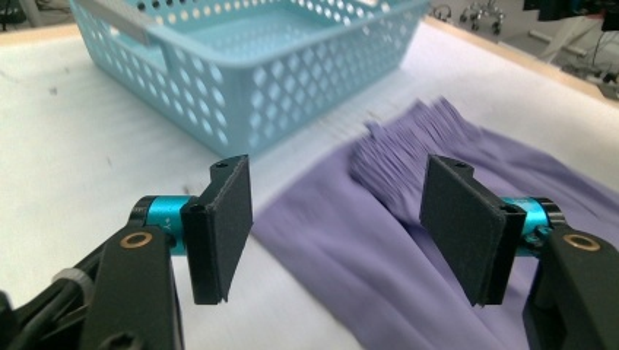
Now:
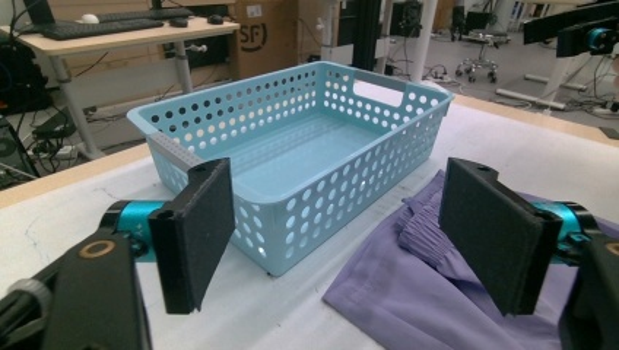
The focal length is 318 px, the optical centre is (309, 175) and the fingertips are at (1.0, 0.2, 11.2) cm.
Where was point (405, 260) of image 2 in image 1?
[353, 192]
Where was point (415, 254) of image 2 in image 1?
[366, 187]
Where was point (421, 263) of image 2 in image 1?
[370, 197]
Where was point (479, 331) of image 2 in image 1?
[420, 282]
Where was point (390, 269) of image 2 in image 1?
[333, 200]
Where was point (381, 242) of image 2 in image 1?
[329, 169]
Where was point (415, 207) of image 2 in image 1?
[378, 134]
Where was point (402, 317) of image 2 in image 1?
[334, 257]
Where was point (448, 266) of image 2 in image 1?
[402, 205]
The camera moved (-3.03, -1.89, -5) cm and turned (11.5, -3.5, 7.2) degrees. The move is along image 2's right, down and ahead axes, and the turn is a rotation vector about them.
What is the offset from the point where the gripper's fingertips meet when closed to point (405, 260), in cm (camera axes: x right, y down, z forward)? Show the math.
In image 1: (353, 192)
Lens distortion: small
Corrected for the turn = (353, 192) rotated by (-11.5, 3.5, -7.2) degrees = (381, 251)
Disparity in x = 381 - 405 = -24 px
Pixels from centre = 381 - 309 = 72 px
Depth = (focal length · move right - pixels from centre · move ahead) / disparity = (318 · (-3.03) - 72 · (-5)) / (-24) = (-963.54 - (-360)) / (-24) = -603.54 / (-24) = 25.1 cm
Right of the camera = (x - centre x) · depth / focal length = (405 - 309) · 25.1 / 318 = 7.6 cm
Down from the camera = (y - centre y) · depth / focal length = (260 - 175) · 25.1 / 318 = 6.7 cm
Offset = (right, down, depth) - fingertips = (7.6, 6.7, 25.1) - (1.0, 0.2, 11.2) = (6.6, 6.5, 13.9) cm
Is that point where the fingertips would close? no
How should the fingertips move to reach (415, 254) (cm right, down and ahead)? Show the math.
In image 1: (366, 187)
Lens distortion: small
Corrected for the turn = (366, 187) rotated by (-11.5, 3.5, -7.2) degrees = (393, 244)
Disparity in x = 393 - 415 = -22 px
Pixels from centre = 393 - 309 = 84 px
Depth = (focal length · move right - pixels from centre · move ahead) / disparity = (318 · (-3.03) - 84 · (-5)) / (-22) = (-963.54 - (-420)) / (-22) = -543.54 / (-22) = 24.7 cm
Right of the camera = (x - centre x) · depth / focal length = (415 - 309) · 24.7 / 318 = 8.2 cm
Down from the camera = (y - centre y) · depth / focal length = (254 - 175) · 24.7 / 318 = 6.1 cm
Offset = (right, down, depth) - fingertips = (8.2, 6.1, 24.7) - (1.0, 0.2, 11.2) = (7.2, 5.9, 13.5) cm
Is that point where the fingertips would close? no
